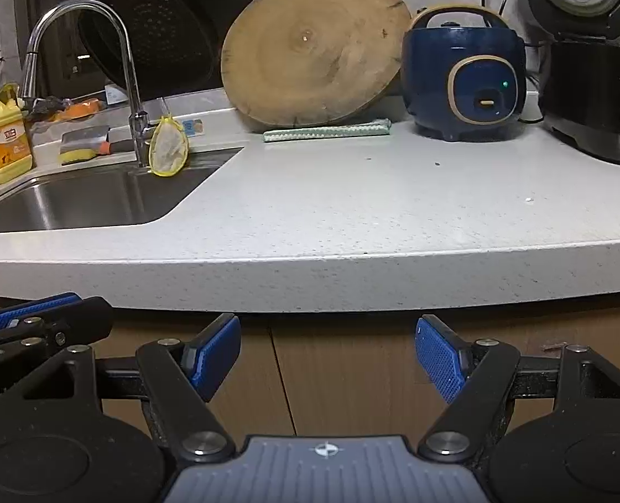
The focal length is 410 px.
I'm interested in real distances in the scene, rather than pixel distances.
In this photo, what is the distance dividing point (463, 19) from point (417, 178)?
0.383 meters

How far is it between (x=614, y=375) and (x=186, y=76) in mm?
952

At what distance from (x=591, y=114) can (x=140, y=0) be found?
866 millimetres

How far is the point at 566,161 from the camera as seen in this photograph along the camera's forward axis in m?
0.484

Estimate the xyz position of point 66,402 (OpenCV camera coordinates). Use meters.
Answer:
(-0.044, 0.028, 0.061)

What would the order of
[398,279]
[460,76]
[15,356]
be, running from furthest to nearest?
[460,76] → [398,279] → [15,356]

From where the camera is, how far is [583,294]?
0.308 meters

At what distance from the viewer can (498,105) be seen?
552mm

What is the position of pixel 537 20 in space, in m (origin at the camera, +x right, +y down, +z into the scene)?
(0.421, -0.424, 0.593)

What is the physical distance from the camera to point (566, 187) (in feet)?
1.327

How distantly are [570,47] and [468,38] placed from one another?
0.545ft

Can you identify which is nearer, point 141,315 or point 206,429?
point 206,429

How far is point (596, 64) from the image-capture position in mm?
429

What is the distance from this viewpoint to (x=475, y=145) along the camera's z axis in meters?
0.582

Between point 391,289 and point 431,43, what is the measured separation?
1.399 feet

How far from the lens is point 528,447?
0.051 m

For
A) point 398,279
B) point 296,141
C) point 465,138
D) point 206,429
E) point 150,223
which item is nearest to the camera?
point 206,429

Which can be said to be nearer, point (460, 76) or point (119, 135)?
point (460, 76)

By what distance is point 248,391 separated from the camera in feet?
1.433

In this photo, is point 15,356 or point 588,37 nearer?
point 15,356

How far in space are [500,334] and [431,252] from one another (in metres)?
0.112

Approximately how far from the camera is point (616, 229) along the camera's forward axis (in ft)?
0.998

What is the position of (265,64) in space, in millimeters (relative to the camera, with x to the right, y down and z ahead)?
(-91, -370, 763)
